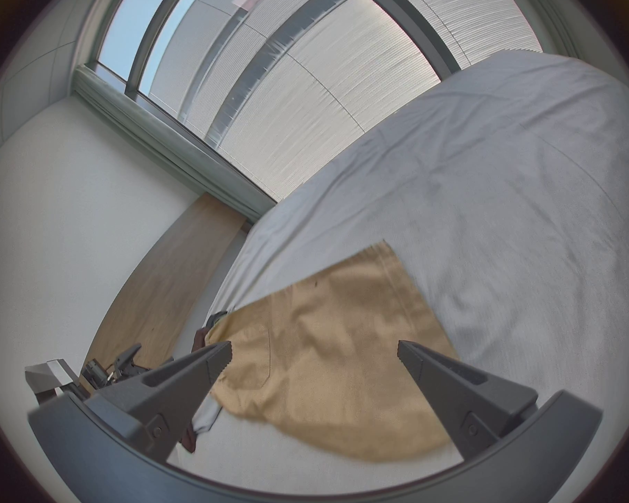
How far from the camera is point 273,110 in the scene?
86.3 centimetres

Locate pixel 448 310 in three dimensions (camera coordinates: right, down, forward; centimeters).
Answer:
(13.2, 5.7, 14.7)

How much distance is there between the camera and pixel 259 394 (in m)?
0.22

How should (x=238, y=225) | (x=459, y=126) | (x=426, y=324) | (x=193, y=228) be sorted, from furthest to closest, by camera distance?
(x=238, y=225) > (x=193, y=228) > (x=459, y=126) > (x=426, y=324)

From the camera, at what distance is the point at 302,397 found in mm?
174

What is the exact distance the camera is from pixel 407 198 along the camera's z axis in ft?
0.94

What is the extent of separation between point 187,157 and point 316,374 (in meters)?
1.40

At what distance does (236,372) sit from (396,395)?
303mm

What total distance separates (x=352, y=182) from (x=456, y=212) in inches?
13.71

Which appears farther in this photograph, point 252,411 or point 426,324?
point 252,411

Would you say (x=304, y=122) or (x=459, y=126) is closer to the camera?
(x=459, y=126)

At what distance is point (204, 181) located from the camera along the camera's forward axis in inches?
43.92

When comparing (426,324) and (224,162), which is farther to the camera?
(224,162)

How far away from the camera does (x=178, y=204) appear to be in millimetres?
1078

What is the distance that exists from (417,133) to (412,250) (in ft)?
1.29

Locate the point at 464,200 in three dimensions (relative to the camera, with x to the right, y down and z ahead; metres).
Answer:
(0.204, -0.069, 0.195)

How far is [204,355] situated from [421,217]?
289 millimetres

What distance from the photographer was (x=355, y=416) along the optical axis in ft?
0.41

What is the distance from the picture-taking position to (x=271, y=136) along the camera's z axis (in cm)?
97.8

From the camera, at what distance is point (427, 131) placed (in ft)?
1.18

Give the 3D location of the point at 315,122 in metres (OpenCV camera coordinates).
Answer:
(0.004, -0.731, 0.891)

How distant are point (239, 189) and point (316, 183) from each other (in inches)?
25.53

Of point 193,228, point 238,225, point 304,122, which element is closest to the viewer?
point 304,122
